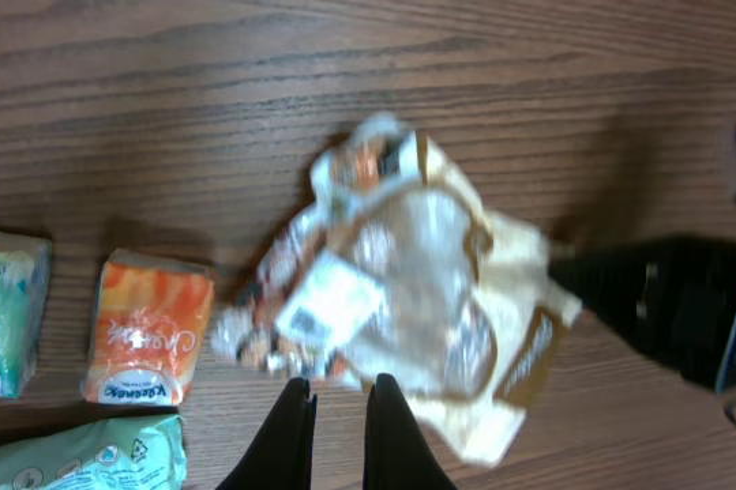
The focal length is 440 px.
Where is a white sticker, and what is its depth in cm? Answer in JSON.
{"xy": [330, 308], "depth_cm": 23.9}
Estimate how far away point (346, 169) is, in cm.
23.3
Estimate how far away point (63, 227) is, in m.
0.220
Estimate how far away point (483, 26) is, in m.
0.243
